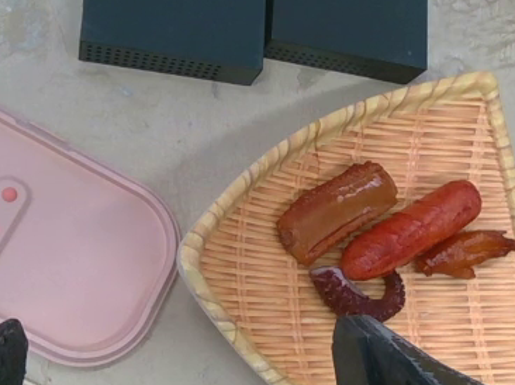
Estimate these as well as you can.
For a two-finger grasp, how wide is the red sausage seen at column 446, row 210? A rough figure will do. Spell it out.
One inch.
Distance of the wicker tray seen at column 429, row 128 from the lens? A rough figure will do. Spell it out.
Fourteen inches.
